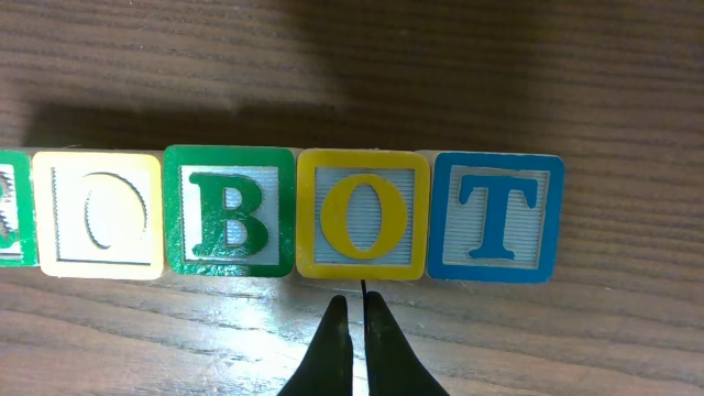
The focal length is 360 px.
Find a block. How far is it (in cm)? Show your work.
Location: (363, 186)
Endpoints: (298, 212), (427, 215)
Span in pixels = √((427 - 298)² + (215 - 212)²) = 129 px
Actual span ≈ 2.9 cm
Distance from the camera = focal length · actual span / span in pixels = 360 · 2.9 / 129 = 8.1 cm
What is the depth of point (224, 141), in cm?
10.8
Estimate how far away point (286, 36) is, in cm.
10.3
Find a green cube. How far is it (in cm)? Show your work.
Location: (228, 183)
Endpoints: (165, 209), (295, 212)
Span in pixels = √((295 - 165)² + (212 - 209)²) = 130 px
Actual span ≈ 2.9 cm
Distance from the camera = focal length · actual span / span in pixels = 360 · 2.9 / 130 = 8.0 cm
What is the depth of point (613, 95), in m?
0.105
